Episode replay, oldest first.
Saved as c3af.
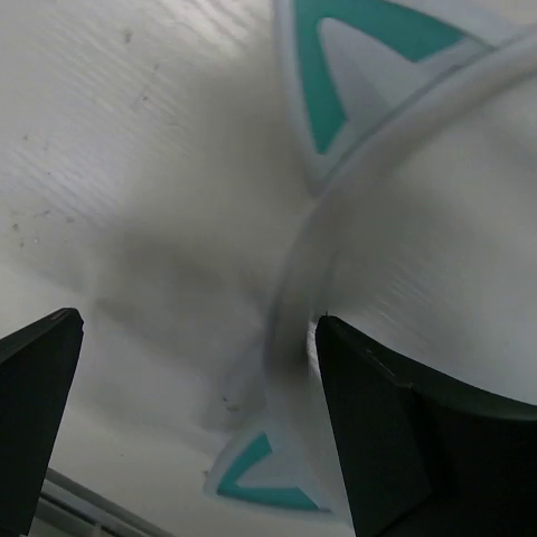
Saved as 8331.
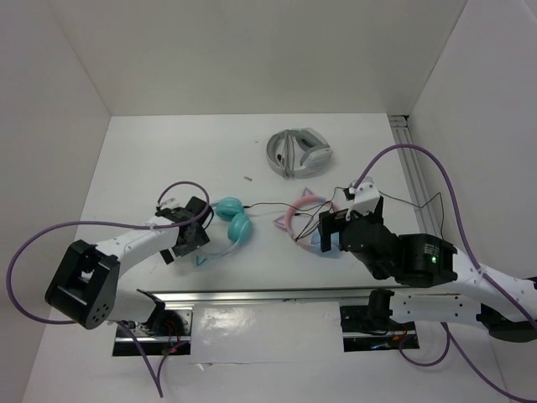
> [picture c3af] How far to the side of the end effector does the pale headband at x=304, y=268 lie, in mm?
right by 37 mm
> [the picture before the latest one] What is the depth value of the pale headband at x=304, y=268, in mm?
152 mm
